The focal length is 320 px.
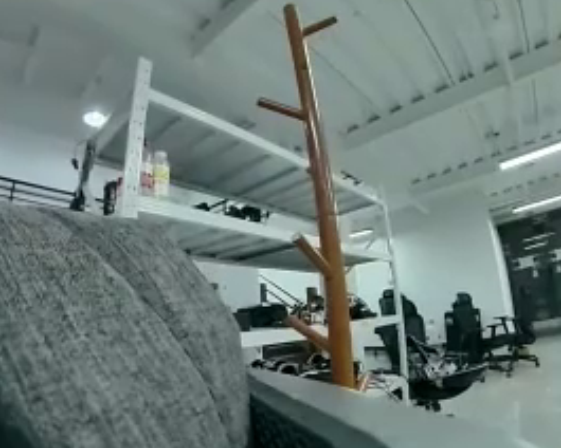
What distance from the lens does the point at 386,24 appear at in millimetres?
2004

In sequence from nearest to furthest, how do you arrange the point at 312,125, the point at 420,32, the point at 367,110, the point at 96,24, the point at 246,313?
1. the point at 312,125
2. the point at 246,313
3. the point at 96,24
4. the point at 420,32
5. the point at 367,110

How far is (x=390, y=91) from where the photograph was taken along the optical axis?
108.68 inches

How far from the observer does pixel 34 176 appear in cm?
390.5

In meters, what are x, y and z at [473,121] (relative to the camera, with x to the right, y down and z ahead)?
(2.119, -1.073, 3.221)

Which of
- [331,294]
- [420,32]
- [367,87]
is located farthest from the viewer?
[367,87]

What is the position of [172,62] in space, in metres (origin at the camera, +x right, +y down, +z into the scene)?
(-0.753, -1.182, 2.055)

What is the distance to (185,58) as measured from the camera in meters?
1.926

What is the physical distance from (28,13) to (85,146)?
119.3 centimetres

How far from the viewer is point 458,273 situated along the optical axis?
4.873 m

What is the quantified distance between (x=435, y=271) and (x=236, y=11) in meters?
4.844

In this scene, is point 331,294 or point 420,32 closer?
point 331,294

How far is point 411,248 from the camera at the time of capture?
533.5cm

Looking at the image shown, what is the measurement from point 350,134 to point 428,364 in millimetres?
2307

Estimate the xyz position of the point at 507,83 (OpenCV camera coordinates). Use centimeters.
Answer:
(198.1, -115.6, 239.6)

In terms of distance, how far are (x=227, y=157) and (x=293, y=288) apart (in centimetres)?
422.4

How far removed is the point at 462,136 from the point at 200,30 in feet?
10.212

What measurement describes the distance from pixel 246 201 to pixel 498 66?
2.491m

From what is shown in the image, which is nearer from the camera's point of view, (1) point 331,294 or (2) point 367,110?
(1) point 331,294

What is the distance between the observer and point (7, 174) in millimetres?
3520

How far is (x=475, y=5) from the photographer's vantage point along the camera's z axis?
72.19 inches

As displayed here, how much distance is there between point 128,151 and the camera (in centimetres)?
89.1
